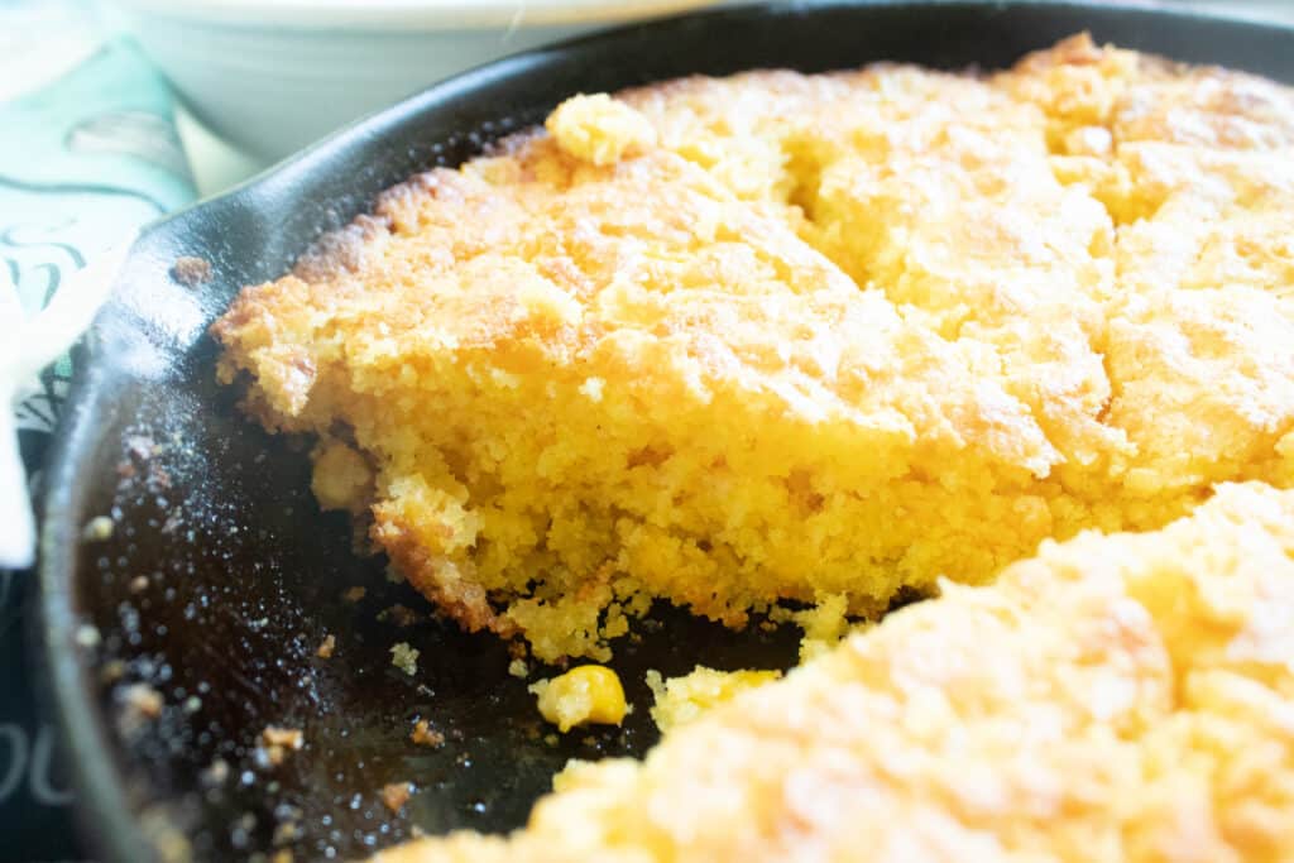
Q: Need the corn kernel at (x=583, y=698)'s length. In millimeters, please. Answer in a sentence.
A: My estimate is 11 mm.
Q: I want to know how far the corn kernel at (x=583, y=698) is from the camera. In millimeters, please. Tell me briefly.
A: Somewhere near 186 mm.
Q: I'd like the distance from the camera to the cornbread crumb at (x=699, y=693). In millimeters, please. Tell me briefly.
A: Estimated at 188 mm.
